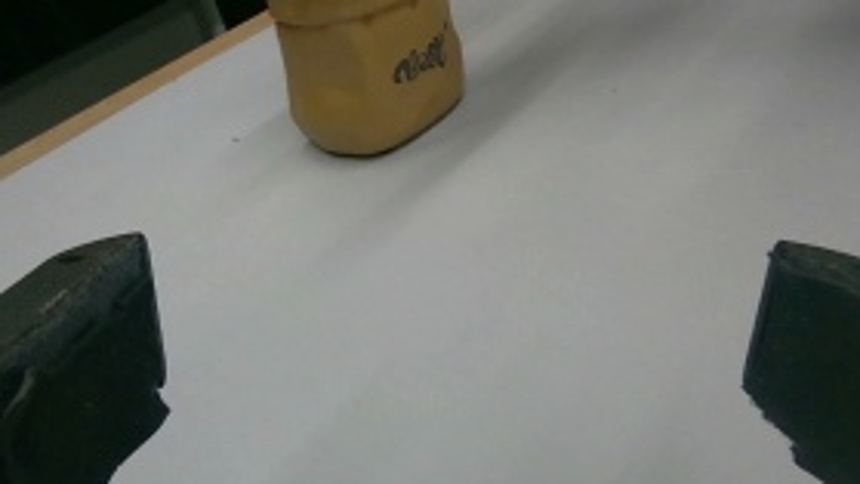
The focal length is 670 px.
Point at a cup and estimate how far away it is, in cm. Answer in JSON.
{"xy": [371, 57], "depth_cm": 27.2}
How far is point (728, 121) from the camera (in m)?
0.261
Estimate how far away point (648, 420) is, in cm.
16.7
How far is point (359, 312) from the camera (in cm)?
22.4
